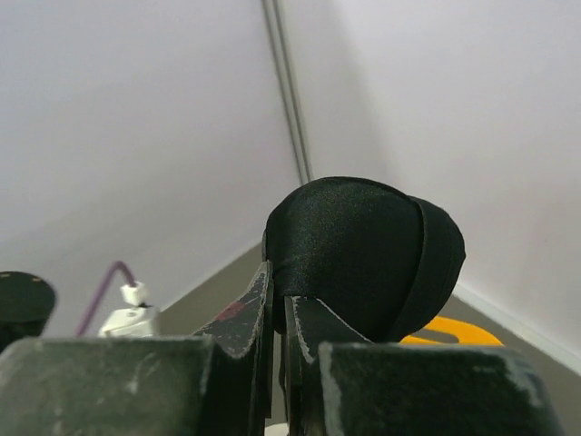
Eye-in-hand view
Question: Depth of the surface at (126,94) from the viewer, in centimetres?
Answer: It's 59.6 cm away.

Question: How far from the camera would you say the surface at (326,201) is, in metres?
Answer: The surface at (326,201) sits about 0.140 m away.

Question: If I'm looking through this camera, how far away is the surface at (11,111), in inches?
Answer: Around 20.1 in.

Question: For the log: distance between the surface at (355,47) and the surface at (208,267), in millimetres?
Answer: roughly 567 mm

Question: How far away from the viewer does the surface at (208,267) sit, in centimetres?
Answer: Depth: 85.1 cm.

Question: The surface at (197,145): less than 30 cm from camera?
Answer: no

